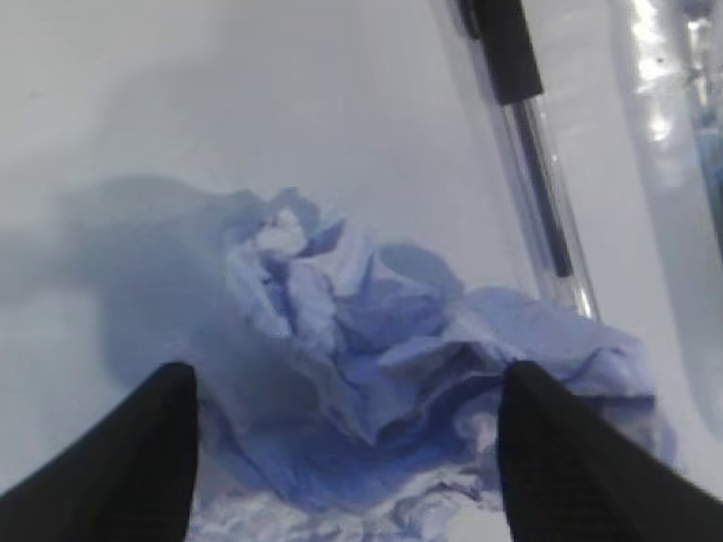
For point (318, 457) versus point (509, 50), closer to the camera is point (318, 457).
Seen from the camera, point (212, 404) lies at a depth of 14.3 centimetres.
Between point (158, 530) and point (57, 156), the object deeper in the scene is point (57, 156).
Measured from the camera, the closer of point (293, 67) and point (720, 202) is point (293, 67).
Point (720, 202) lies at a distance from point (509, 50) of about 7.4 centimetres.
The estimated distance from point (158, 530) to point (57, 156) is 7.3 centimetres.
